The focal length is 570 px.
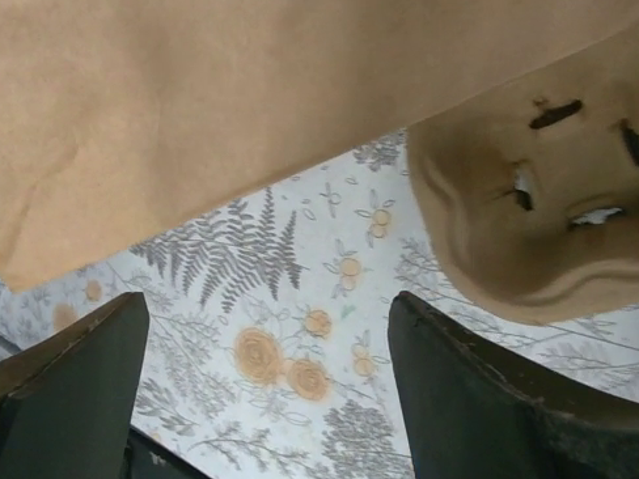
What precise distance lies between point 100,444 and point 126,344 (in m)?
0.026

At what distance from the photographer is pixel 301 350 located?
36.7 centimetres

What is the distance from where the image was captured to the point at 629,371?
275 mm

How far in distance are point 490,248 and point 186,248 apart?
23.7 cm

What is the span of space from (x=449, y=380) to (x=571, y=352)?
0.698ft

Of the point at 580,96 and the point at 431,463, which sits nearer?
the point at 431,463

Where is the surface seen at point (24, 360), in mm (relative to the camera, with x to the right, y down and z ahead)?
(-51, 21, 93)

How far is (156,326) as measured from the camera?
434mm

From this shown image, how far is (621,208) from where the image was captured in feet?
0.778

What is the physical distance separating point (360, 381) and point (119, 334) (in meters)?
0.245

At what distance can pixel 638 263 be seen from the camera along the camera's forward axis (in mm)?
201

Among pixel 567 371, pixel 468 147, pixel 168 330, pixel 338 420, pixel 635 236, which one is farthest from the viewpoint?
pixel 168 330

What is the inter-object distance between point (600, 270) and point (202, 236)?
10.35 inches

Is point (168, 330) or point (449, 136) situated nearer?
point (449, 136)

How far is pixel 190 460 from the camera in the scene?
0.434 m

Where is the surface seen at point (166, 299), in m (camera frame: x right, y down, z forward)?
(-0.117, 0.045, 0.424)

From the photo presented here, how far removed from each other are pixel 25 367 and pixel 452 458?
7.4cm

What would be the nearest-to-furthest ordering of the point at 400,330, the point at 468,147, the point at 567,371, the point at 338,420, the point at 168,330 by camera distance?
the point at 400,330 < the point at 468,147 < the point at 567,371 < the point at 338,420 < the point at 168,330

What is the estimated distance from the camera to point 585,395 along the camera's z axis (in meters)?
0.084

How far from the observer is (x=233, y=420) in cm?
40.6

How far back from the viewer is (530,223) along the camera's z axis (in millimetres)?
251

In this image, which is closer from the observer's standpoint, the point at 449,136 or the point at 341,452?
the point at 449,136

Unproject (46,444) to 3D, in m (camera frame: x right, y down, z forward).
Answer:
(-0.041, 0.031, 0.082)
